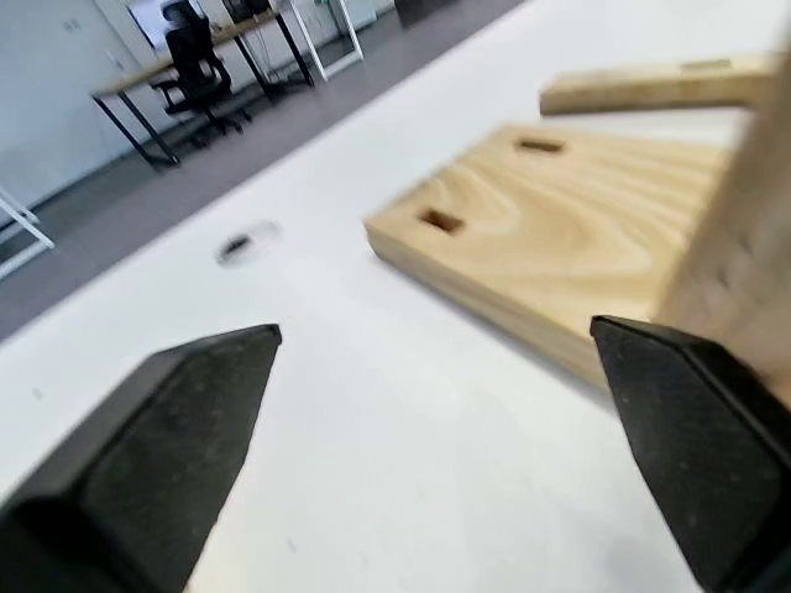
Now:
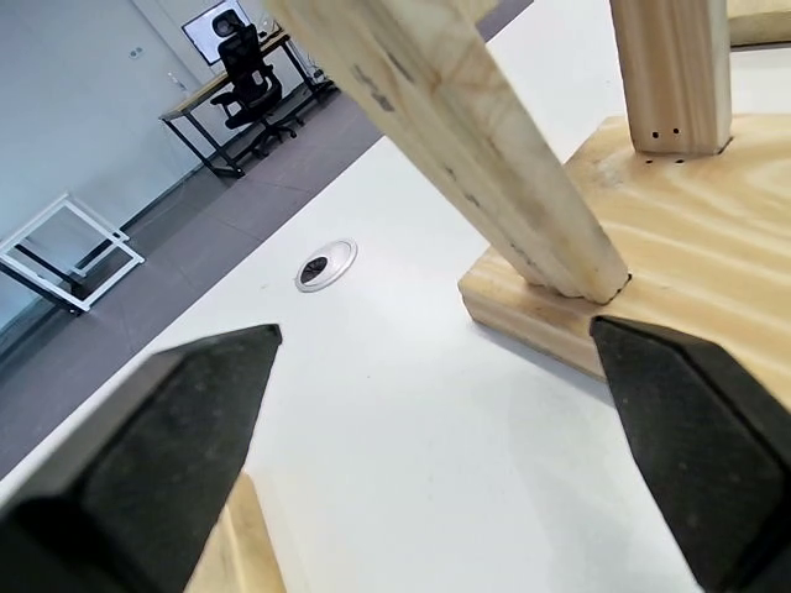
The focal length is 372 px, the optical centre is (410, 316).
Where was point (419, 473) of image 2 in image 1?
[308, 417]
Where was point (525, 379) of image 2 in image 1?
[410, 339]
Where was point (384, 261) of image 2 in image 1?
[305, 242]
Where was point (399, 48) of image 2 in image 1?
moved
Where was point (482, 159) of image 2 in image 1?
moved
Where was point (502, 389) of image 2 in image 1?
[390, 347]
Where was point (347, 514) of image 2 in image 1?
hidden
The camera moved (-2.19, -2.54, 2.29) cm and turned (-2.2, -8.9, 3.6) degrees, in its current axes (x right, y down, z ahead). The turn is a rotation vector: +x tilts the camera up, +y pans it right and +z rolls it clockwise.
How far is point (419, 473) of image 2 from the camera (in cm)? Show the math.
Match in image 1: (308, 417)
Lens distortion: small
With the camera's turn undone = (308, 417) rotated by (2.2, 8.9, -3.6) degrees = (374, 403)
Parallax in y = 403 - 473 = -70 px
Pixels from centre = 403 - 316 = 87 px
Depth = (focal length * move down - pixels from centre * move ahead) / parallax = (372 * (-2.54) - 87 * 2.29) / (-70) = (-944.88 - 199.23) / (-70) = -1144.11 / (-70) = 16.3 cm
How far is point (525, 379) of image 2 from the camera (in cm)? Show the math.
Match in image 1: (410, 339)
Lens distortion: small
With the camera's turn undone = (410, 339) rotated by (2.2, 8.9, -3.6) degrees = (469, 323)
Parallax in x = 469 - 525 = -56 px
Pixels from centre = 469 - 410 = 59 px
Depth = (focal length * move right - pixels from centre * move ahead) / parallax = (372 * (-2.19) - 59 * 2.29) / (-56) = (-814.68 - 135.11) / (-56) = -949.79 / (-56) = 17.0 cm
